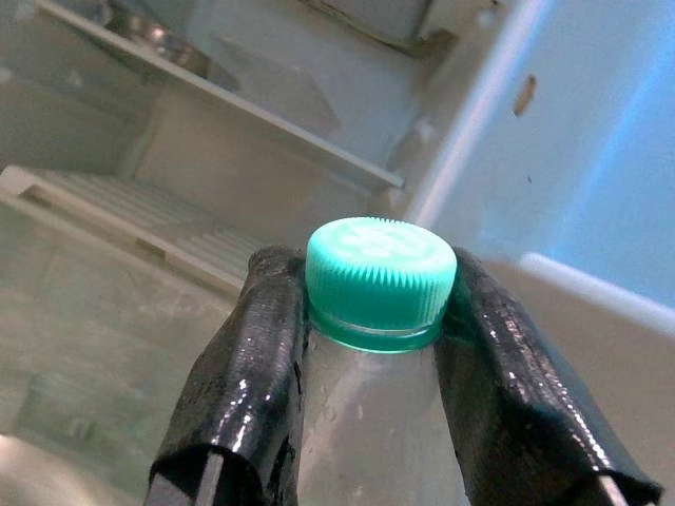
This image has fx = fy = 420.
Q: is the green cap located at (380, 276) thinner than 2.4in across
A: Yes.
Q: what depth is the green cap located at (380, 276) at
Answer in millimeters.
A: 72mm from the camera.
